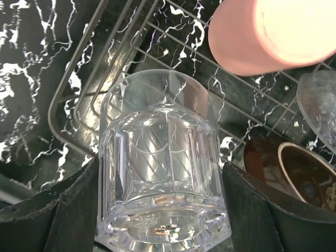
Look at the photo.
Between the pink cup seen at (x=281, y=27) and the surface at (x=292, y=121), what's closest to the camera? The pink cup seen at (x=281, y=27)
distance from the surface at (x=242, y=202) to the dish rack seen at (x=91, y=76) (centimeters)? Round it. 25 centimeters
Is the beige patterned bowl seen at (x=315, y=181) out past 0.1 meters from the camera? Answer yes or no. Yes
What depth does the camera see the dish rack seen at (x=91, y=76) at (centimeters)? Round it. 30 centimeters
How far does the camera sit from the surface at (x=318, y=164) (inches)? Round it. 11 inches
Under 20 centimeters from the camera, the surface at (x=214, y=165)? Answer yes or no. Yes
